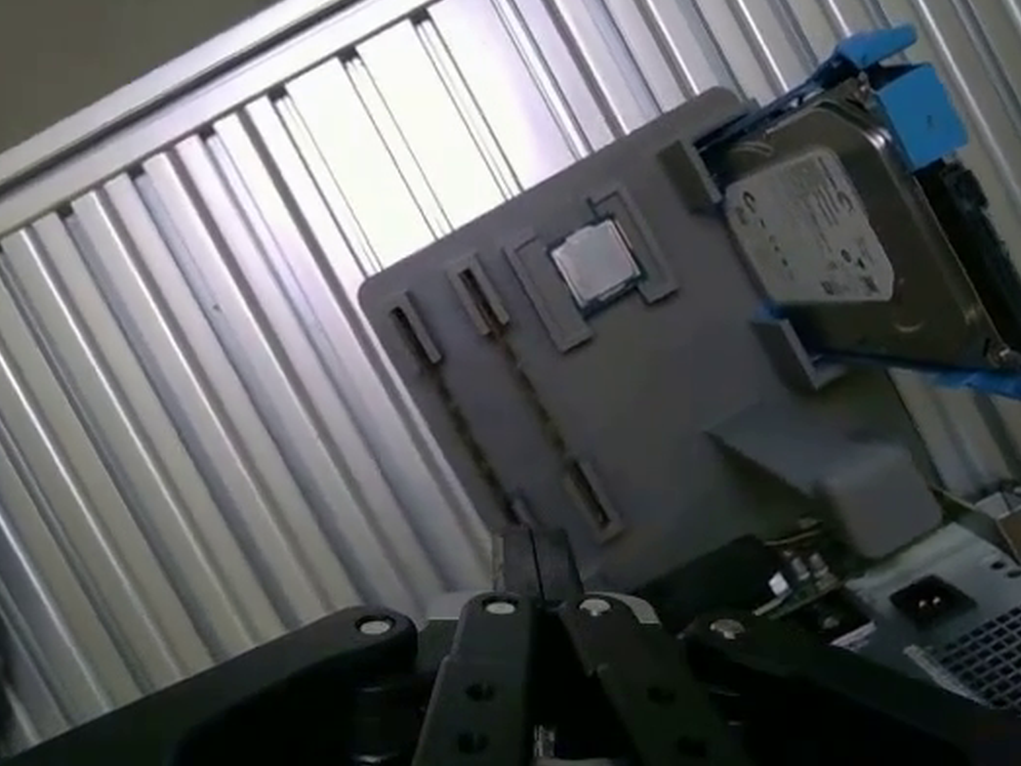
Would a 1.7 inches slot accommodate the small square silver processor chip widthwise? yes
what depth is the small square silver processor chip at around 14.1 inches
